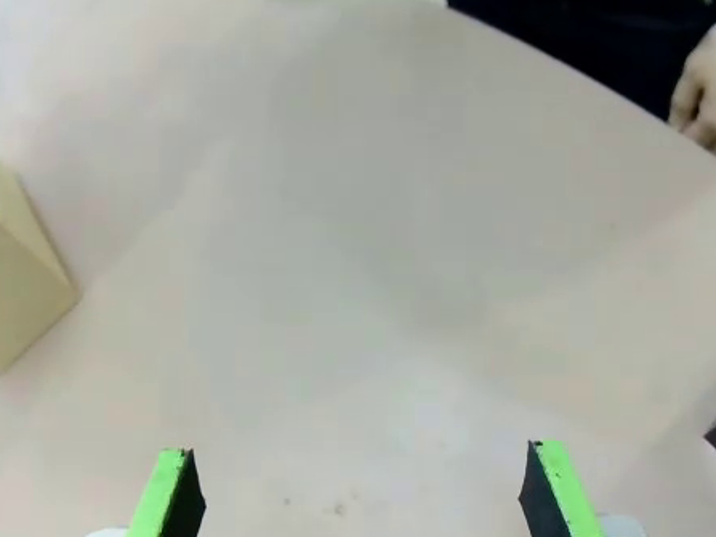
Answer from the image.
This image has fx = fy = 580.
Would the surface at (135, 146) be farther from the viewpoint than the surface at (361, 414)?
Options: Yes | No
Yes
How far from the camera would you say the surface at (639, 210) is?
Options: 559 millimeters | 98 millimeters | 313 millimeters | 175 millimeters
313 millimeters
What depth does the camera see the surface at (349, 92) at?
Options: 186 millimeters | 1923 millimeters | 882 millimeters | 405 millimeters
405 millimeters
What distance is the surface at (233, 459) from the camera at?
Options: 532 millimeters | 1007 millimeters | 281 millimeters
281 millimeters
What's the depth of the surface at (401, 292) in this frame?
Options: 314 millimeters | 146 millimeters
314 millimeters
